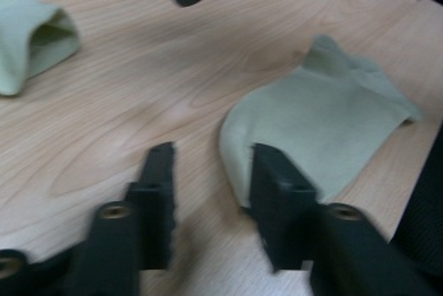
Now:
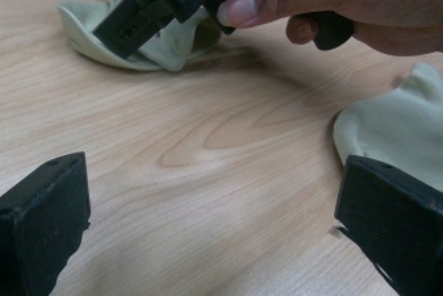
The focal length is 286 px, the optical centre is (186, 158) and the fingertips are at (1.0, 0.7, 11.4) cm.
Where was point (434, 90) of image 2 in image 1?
[333, 63]
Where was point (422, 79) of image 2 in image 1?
[321, 53]
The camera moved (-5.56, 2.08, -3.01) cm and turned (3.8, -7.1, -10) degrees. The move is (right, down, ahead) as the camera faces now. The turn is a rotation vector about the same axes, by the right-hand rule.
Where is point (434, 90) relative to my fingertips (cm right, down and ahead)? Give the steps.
Match in image 1: (333, 63)
Lens distortion: small
Corrected for the turn = (333, 63) rotated by (-3.8, 7.1, 10) degrees = (392, 109)
Shift in x = 392 − 434 = -42 px
Pixels from centre = 392 − 186 = 206 px
Depth = (focal length × move right − pixels from centre × move ahead) / shift = (286 × (-5.56) − 206 × (-3.01)) / (-42) = (-1590.16 − (-620.06)) / (-42) = -970.1 / (-42) = 23.1 cm
Right of the camera ≈ 20.2 cm
Down from the camera ≈ -5.6 cm
From the fingertips = (right, down, depth) − fingertips = (20.2, -5.6, 23.1) − (1.0, 0.7, 11.4) = (19.2, -6.3, 11.7) cm
Between the fingers? no
